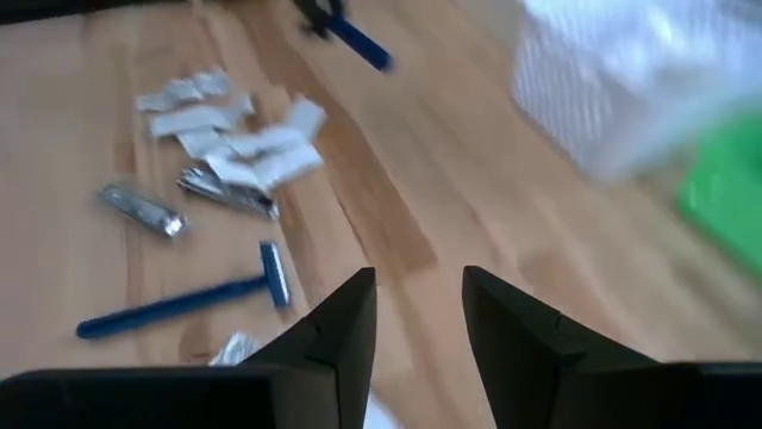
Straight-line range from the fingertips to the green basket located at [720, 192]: 25.0 cm.
